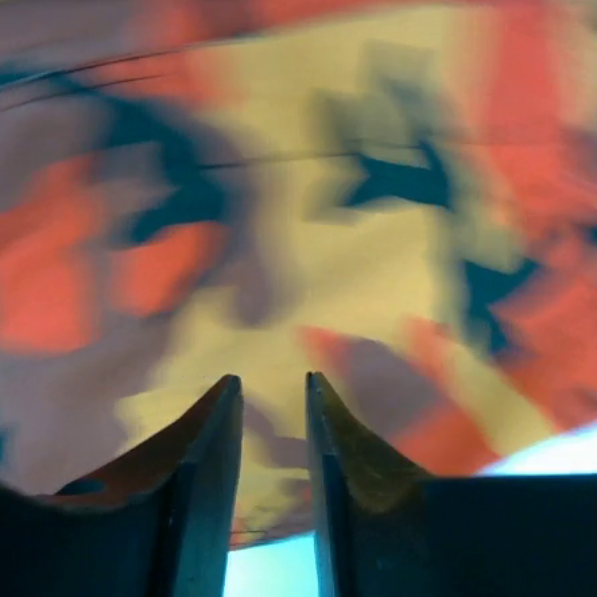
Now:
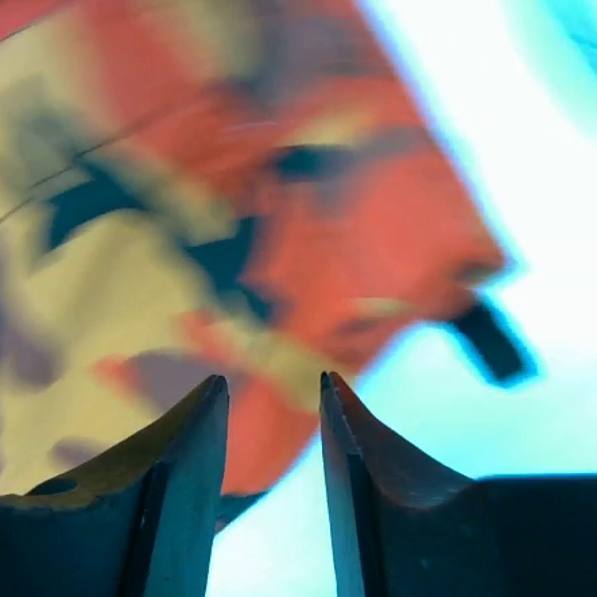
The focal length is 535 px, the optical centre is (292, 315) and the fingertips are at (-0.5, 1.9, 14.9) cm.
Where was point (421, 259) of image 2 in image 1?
out of view
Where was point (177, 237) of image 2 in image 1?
[459, 249]
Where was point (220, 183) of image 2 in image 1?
[527, 220]
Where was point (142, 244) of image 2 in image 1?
[426, 240]
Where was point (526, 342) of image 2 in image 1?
out of view
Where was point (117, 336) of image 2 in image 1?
[348, 312]
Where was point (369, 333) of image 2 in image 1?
[594, 408]
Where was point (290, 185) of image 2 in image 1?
[594, 251]
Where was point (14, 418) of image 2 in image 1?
[202, 344]
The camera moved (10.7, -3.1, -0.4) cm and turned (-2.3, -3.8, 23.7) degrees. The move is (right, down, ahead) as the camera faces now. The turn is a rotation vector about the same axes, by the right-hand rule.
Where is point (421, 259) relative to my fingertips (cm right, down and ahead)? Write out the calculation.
In image 1: out of view, so can't triangulate
Depth ≈ 19.3 cm
Right of the camera = (x - centre x) * depth / focal length = (421 - 292) * 19.3 / 535 = 4.7 cm
Down from the camera = (y - centre y) * depth / focal length = (259 - 315) * 19.3 / 535 = -2.0 cm
Offset = (right, down, depth) - fingertips = (4.7, -2.0, 19.3) - (-0.5, 1.9, 14.9) = (5.2, -3.9, 4.4) cm
Between the fingers? no
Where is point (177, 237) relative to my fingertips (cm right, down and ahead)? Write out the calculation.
In image 1: (459, 249)
Lens distortion: small
Corrected for the turn = (459, 249) rotated by (2.3, 3.8, -23.7) degrees = (453, 155)
Shift in x = 453 - 177 = 276 px
Pixels from centre = 453 - 292 = 161 px
Depth = (focal length * move right - pixels from centre * move ahead) / shift = (535 * 10.7 - 161 * (-0.4)) / 276 = (5724.5 - (-64.4)) / 276 = 5788.9 / 276 = 21.0 cm
Right of the camera = (x - centre x) * depth / focal length = (177 - 292) * 21.0 / 535 = -4.5 cm
Down from the camera = (y - centre y) * depth / focal length = (237 - 315) * 21.0 / 535 = -3.1 cm
Offset = (right, down, depth) - fingertips = (-4.5, -3.1, 21.0) - (-0.5, 1.9, 14.9) = (-4.0, -5.0, 6.1) cm
Between the fingers? no
